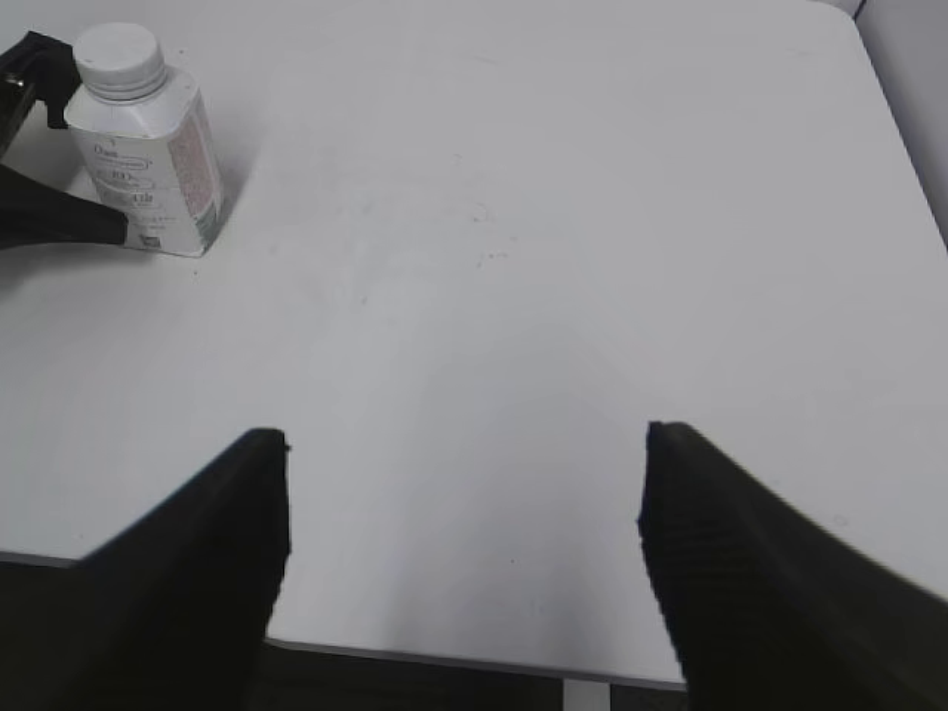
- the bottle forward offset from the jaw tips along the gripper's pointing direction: 0.291 m
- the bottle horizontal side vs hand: Left
